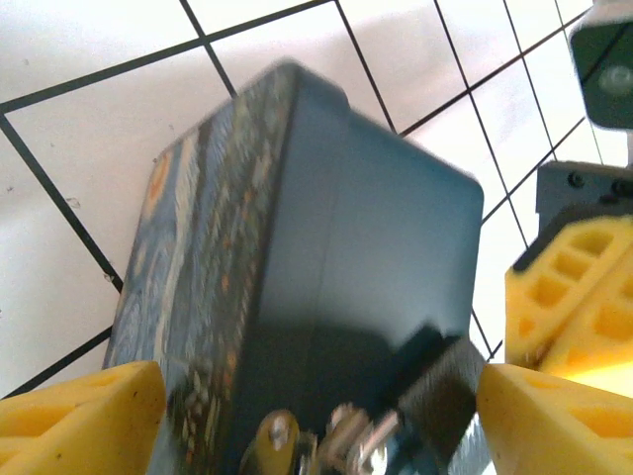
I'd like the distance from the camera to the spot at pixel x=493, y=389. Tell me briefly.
It's 9 centimetres away.

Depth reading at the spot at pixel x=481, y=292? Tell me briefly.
Maybe 32 centimetres.

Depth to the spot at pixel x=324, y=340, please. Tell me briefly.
I'd say 9 centimetres.

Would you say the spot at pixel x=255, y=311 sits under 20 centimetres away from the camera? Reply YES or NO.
YES

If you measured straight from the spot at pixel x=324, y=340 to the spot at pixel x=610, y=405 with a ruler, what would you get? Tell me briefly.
Close to 5 centimetres.

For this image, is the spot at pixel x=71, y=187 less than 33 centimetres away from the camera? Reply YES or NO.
YES

